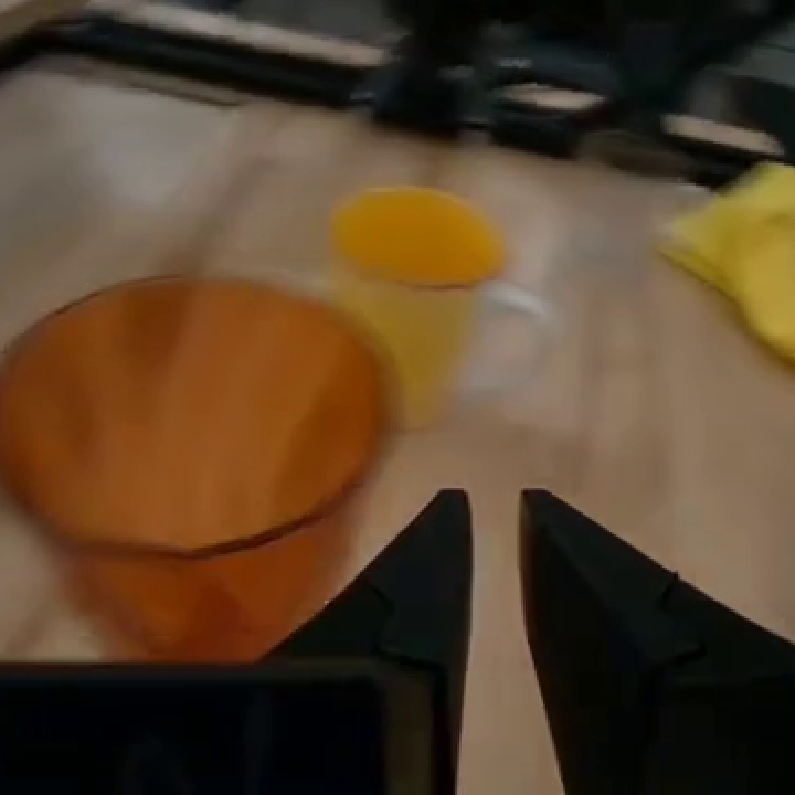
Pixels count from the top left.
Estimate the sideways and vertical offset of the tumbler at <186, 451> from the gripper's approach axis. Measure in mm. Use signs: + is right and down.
[-85, 31]
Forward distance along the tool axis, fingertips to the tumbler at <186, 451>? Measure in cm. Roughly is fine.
10
